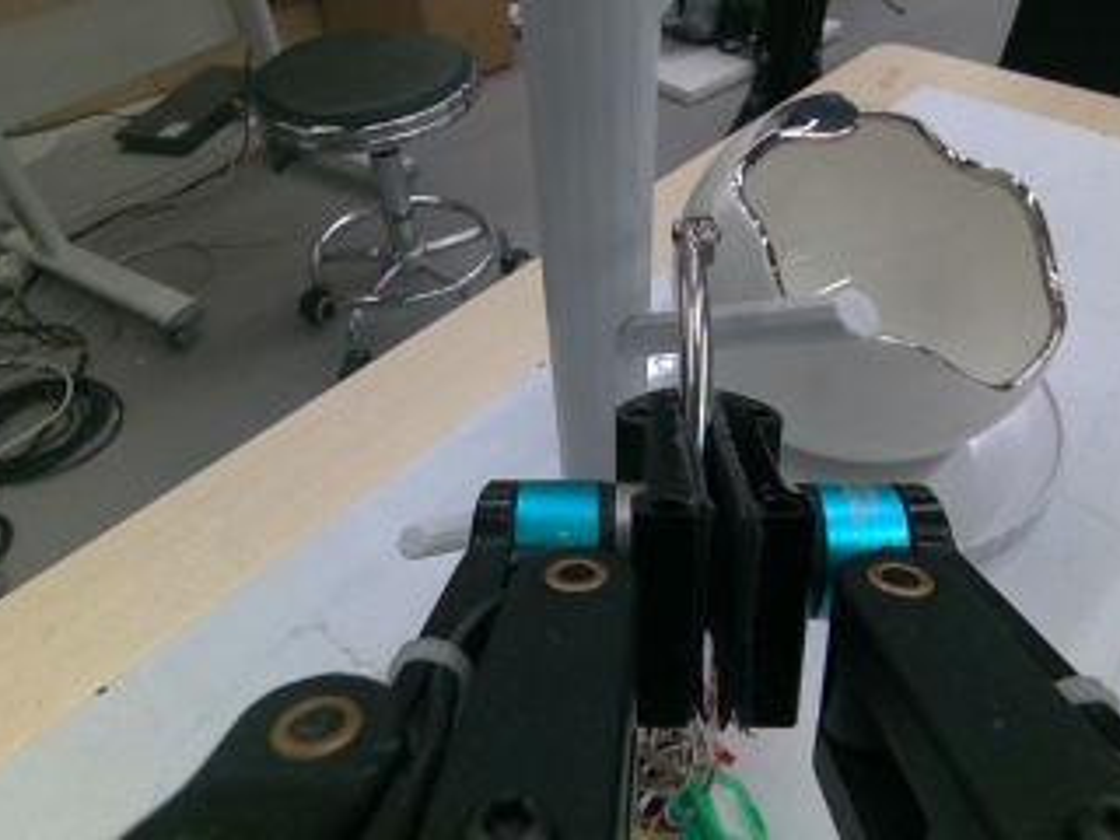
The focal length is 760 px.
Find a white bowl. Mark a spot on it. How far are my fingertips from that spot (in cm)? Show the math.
Where the fingertips would meet: pixel (680, 470), depth: about 11.4 cm
White bowl: pixel (848, 204), depth: about 30.3 cm
Ahead = object depth - fingertip depth = 30.3 - 11.4 = 18.9 cm
Right of the fingertips: about 8.3 cm
Down from the fingertips: about -9.3 cm
Distance = sqrt(ahead^2 + right^2 + down^2) = sqrt(18.9^2 + 8.3^2 + (-9.3)^2) = 22.6 cm
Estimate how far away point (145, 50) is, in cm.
144.9
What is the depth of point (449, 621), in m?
0.072
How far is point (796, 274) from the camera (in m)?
0.314
